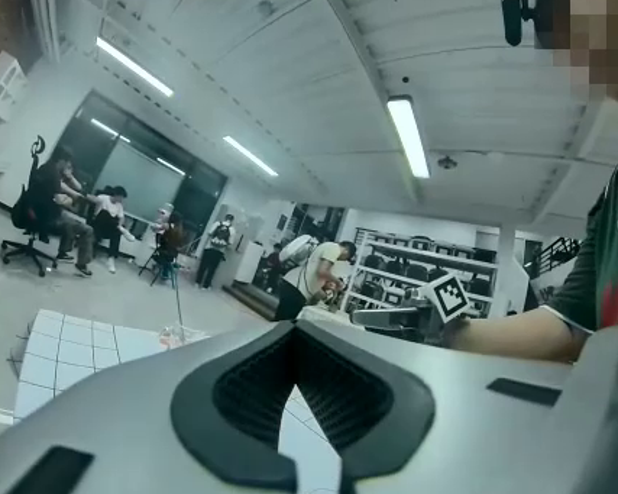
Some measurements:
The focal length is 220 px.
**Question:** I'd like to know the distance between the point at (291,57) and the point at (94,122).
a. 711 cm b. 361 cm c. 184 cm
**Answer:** b

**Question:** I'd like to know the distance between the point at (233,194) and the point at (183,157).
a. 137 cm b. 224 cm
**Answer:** a

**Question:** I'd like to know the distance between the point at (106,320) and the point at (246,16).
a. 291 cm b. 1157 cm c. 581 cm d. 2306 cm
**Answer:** a

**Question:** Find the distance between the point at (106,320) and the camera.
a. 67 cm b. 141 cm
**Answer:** b

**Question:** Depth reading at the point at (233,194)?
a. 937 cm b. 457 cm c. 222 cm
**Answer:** b

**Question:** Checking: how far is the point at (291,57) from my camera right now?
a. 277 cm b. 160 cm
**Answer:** b

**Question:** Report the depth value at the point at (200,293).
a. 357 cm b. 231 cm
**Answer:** a

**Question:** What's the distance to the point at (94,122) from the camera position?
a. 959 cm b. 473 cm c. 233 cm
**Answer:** c

